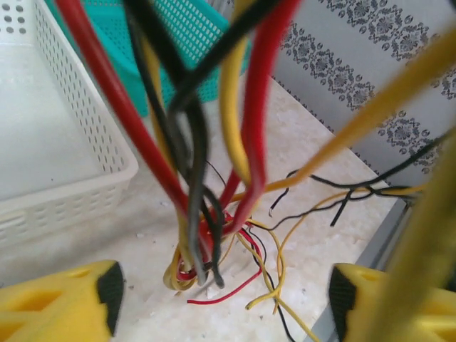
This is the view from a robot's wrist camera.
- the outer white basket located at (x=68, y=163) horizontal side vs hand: left
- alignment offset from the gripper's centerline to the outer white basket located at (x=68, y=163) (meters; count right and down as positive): (-0.180, 0.058)
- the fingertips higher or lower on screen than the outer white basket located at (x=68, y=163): lower
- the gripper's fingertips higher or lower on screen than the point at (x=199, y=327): higher
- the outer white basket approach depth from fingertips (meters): 0.222
